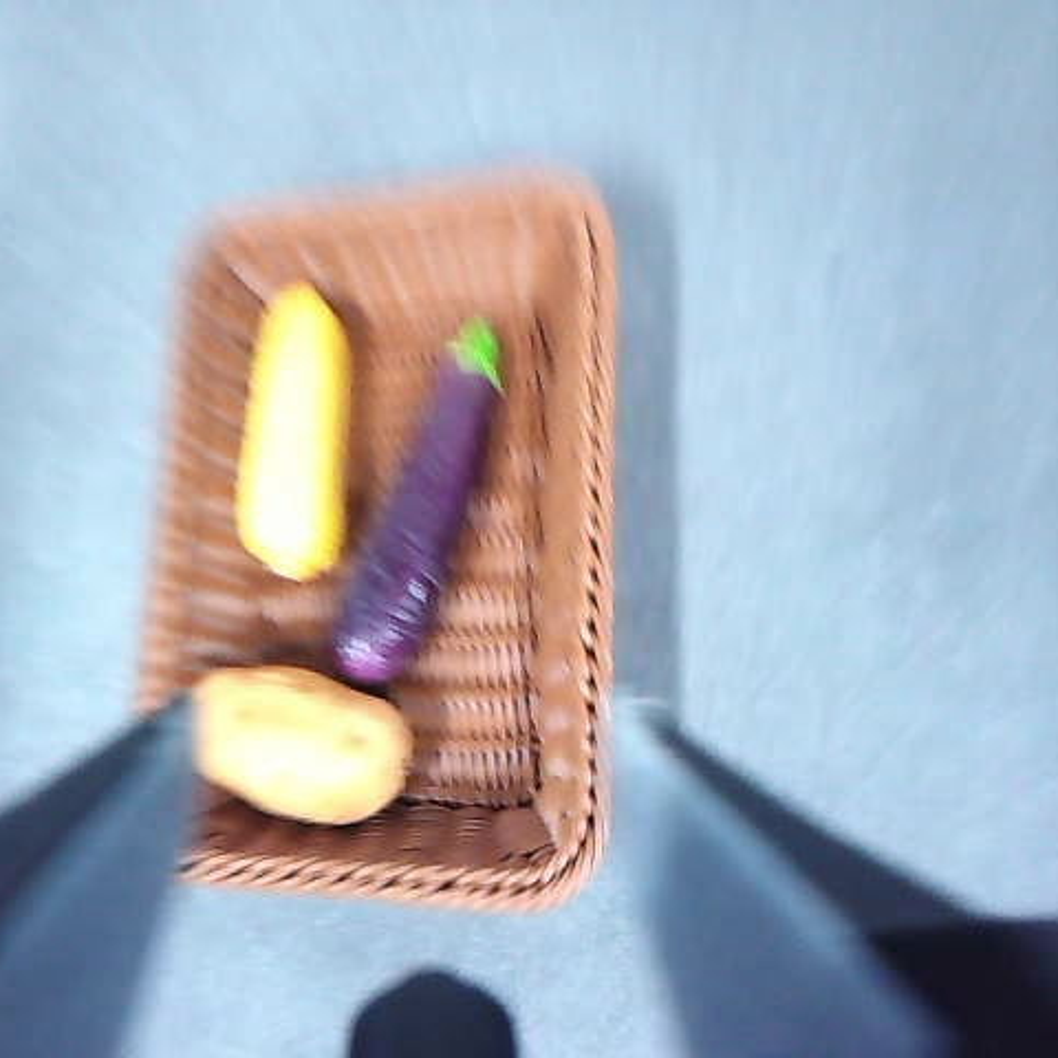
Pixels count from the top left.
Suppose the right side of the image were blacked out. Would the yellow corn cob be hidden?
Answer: no
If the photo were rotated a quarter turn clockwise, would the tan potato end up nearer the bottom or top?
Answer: top
